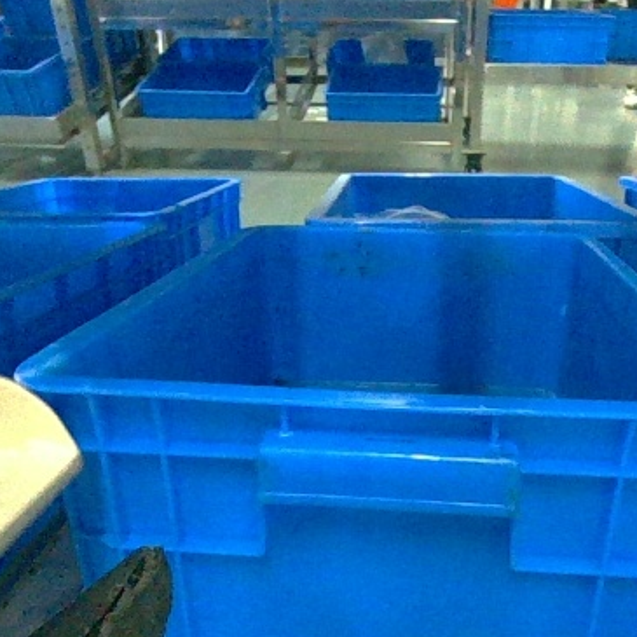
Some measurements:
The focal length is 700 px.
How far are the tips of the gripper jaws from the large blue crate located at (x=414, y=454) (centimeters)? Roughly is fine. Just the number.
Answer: 17
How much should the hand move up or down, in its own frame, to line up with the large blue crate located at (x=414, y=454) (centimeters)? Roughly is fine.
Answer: down 8
